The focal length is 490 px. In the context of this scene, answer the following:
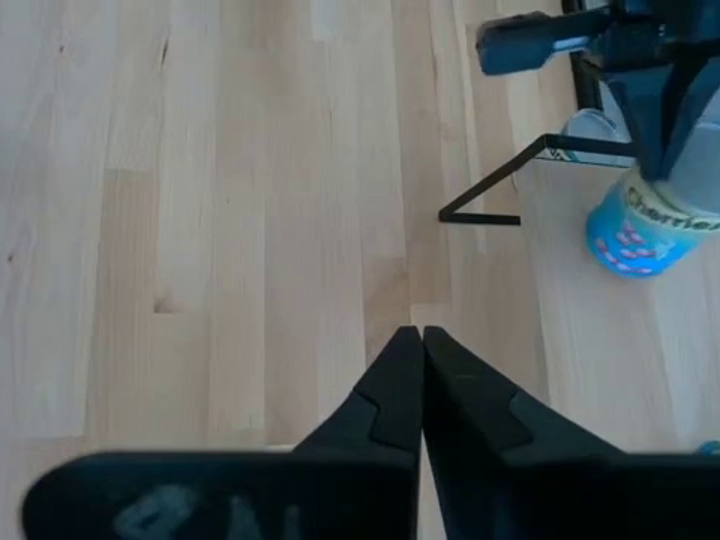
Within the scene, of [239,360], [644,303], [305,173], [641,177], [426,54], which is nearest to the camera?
[641,177]

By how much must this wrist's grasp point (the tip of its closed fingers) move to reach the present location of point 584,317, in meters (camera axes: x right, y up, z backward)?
(0.156, -0.017, -0.254)

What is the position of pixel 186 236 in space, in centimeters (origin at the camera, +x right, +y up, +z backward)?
(-15.6, 3.0, -44.2)

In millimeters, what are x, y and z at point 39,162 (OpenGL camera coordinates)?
(-277, 93, -423)

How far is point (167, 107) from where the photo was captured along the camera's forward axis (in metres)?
0.464

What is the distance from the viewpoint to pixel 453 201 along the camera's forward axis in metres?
0.484

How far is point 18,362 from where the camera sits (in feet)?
1.268

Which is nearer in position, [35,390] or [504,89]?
[35,390]

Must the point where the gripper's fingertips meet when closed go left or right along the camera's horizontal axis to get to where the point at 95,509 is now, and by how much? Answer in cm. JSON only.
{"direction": "left", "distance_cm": 3.1}

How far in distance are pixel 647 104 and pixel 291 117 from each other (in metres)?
0.335

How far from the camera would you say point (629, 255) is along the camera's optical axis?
0.345 m

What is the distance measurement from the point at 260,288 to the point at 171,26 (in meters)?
0.277

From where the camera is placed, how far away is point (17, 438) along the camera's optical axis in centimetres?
37.5

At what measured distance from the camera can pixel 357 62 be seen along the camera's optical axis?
532 mm

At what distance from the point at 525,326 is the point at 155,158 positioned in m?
0.403

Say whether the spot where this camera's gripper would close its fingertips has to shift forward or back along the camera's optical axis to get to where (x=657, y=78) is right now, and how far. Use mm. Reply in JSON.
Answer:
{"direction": "forward", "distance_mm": 133}

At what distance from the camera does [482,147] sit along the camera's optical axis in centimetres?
55.1

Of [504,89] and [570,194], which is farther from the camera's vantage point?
[504,89]

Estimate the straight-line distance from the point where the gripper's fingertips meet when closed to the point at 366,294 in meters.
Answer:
0.368

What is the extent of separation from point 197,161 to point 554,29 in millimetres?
333

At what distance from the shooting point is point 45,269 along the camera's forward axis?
406 millimetres

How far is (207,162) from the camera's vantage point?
0.463 meters

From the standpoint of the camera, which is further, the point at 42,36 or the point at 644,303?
the point at 42,36

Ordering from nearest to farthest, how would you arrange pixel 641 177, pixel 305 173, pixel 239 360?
pixel 641 177
pixel 239 360
pixel 305 173

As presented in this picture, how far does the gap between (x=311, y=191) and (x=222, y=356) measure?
17.8 centimetres

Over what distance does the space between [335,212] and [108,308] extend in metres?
0.220

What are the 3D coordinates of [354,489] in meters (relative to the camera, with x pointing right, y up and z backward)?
(0.000, -0.016, -0.035)
